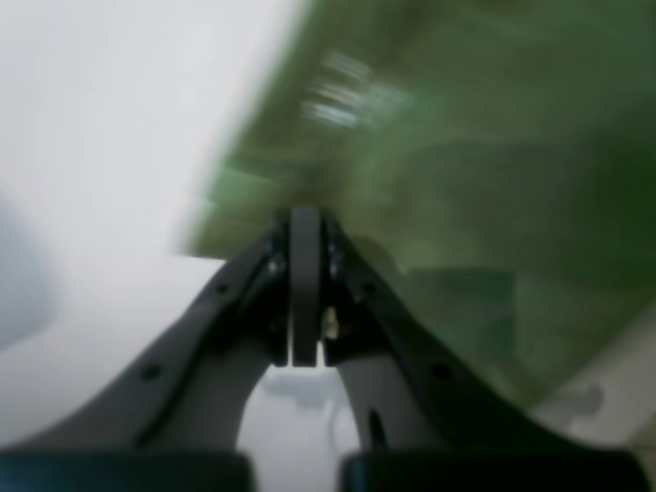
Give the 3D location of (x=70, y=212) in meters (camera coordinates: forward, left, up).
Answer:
(0.219, 0.161, 0.021)

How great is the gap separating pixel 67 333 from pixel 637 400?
1.088ft

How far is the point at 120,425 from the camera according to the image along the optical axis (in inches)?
1.99

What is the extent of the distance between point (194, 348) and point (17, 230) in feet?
0.823

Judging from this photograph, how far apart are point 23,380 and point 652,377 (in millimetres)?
394

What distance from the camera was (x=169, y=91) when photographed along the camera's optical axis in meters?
0.184

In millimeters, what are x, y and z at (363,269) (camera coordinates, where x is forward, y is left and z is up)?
(91, -8, -6)

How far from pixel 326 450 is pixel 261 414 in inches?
1.66

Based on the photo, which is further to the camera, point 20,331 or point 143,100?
point 20,331

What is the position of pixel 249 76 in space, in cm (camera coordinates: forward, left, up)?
(17.0, 3.7, 7.8)

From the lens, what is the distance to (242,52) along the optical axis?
169mm

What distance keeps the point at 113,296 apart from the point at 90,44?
14.4cm

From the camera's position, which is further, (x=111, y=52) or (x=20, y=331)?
(x=20, y=331)

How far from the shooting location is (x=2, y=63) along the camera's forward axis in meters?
0.203

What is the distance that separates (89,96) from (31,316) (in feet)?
0.532

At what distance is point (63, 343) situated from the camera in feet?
0.799

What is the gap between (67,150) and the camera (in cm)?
20.9

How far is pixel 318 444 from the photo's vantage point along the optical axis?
0.690 feet

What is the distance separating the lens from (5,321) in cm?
25.4

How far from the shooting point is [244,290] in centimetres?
8.4
